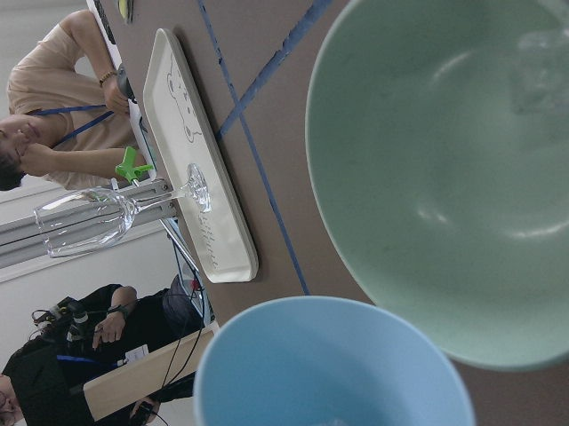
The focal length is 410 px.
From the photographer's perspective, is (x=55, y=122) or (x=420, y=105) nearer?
(x=420, y=105)

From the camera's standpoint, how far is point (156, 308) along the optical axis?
1.61 m

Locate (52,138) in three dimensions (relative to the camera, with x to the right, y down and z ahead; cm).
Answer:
(-76.7, -25.6, 136.0)

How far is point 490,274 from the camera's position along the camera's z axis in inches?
7.03

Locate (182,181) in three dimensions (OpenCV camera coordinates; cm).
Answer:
(-15.8, -5.2, 63.9)

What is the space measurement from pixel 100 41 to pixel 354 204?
1.44m

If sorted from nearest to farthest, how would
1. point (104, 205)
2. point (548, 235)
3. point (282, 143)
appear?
point (548, 235), point (282, 143), point (104, 205)

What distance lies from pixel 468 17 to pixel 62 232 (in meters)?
0.47

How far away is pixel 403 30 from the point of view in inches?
6.35

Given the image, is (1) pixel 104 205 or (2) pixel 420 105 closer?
(2) pixel 420 105

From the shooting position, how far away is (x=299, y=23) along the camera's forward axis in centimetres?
26.8

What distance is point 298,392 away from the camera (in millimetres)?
171

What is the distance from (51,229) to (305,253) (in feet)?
1.00

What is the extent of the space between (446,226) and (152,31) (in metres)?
0.50

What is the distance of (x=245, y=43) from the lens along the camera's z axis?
33.6 centimetres

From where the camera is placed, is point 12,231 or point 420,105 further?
point 12,231

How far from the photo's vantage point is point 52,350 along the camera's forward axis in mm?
1151

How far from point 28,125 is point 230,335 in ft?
4.63

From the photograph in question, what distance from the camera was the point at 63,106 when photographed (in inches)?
56.36

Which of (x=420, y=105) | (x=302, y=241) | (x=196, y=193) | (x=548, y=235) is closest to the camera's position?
(x=548, y=235)

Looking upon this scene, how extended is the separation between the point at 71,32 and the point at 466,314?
158.7 centimetres

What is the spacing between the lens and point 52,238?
0.47 m

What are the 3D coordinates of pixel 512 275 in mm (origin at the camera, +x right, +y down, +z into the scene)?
(95, 25, 172)
